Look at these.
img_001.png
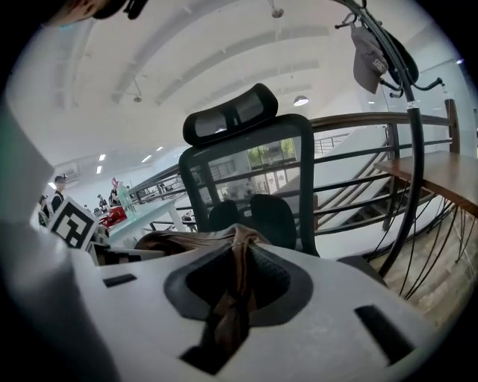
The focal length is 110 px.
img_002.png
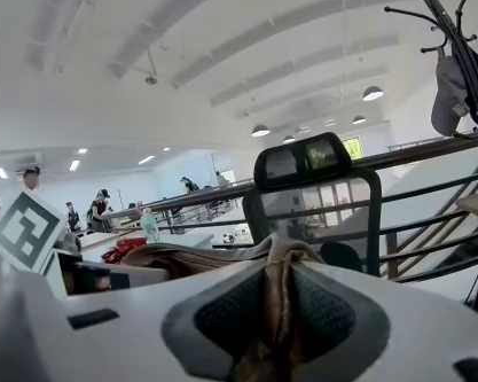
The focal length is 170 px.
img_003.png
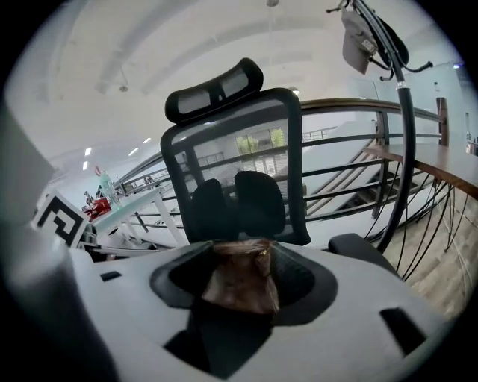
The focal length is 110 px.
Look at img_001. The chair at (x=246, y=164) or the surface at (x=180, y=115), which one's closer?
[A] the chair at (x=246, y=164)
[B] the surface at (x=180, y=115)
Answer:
[A] the chair at (x=246, y=164)
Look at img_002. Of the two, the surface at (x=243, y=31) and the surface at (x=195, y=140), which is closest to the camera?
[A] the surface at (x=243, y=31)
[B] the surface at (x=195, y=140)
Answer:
[A] the surface at (x=243, y=31)
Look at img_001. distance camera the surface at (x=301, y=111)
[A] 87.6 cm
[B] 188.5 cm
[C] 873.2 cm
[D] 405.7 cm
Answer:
[D] 405.7 cm
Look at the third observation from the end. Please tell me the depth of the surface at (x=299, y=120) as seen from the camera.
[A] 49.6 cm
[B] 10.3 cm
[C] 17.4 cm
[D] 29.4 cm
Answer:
[D] 29.4 cm
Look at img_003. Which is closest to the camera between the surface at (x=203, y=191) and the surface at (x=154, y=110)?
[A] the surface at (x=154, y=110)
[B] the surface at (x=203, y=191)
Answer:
[B] the surface at (x=203, y=191)
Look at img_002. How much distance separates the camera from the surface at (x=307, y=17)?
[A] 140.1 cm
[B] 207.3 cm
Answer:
[B] 207.3 cm
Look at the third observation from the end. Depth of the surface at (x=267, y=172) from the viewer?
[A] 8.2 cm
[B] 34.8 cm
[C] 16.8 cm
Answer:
[B] 34.8 cm
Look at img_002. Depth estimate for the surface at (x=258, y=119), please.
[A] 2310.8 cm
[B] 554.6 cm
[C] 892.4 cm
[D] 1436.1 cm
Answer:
[B] 554.6 cm
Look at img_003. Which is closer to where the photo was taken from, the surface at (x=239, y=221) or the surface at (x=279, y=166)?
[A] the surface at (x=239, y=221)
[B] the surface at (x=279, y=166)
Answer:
[B] the surface at (x=279, y=166)
